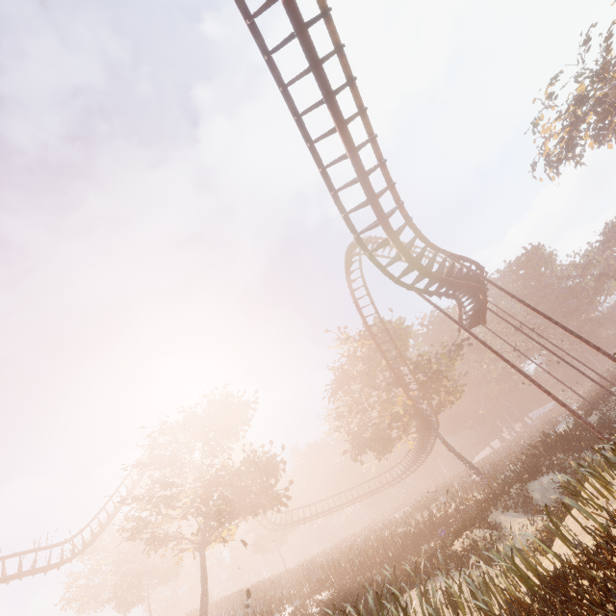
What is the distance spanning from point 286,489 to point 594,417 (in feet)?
74.5

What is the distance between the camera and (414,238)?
499 inches

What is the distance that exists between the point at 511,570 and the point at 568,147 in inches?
1923

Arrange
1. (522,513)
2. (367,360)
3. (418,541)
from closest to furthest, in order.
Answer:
(522,513)
(418,541)
(367,360)

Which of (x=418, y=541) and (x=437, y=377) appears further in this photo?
(x=437, y=377)

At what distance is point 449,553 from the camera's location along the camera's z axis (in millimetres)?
13180

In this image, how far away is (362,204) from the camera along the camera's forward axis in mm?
11531

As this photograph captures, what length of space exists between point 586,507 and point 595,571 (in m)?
4.44

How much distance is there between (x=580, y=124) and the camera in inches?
1505

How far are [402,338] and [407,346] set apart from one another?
51.7 inches

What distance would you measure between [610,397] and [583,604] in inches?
960

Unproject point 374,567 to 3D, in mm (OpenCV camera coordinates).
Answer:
(4374, 16962, 20141)

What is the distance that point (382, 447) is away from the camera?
29672mm

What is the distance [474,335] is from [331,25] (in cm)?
1197

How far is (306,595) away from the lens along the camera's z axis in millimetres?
22859

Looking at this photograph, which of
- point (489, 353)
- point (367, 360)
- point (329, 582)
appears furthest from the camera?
point (489, 353)

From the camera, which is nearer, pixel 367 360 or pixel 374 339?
pixel 374 339

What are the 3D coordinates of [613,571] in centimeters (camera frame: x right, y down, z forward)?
(435, 375, 439)

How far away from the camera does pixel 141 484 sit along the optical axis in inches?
2231

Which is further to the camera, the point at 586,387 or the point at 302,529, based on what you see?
the point at 302,529

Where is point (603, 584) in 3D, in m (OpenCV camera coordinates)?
(4.21, 3.94, 4.39)

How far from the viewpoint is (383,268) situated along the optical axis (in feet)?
43.0

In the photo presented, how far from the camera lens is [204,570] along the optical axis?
64.7 feet
